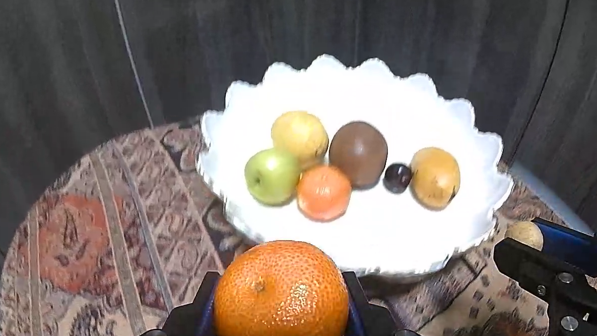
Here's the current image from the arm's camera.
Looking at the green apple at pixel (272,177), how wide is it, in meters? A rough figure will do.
0.05 m
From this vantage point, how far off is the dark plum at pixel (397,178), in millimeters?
273 mm
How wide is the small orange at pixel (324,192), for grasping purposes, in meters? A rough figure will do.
0.04 m
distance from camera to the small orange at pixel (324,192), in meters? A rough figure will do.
0.25 m
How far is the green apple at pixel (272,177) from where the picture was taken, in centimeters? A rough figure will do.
25 cm
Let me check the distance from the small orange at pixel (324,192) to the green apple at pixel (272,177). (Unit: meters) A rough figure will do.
0.04 m
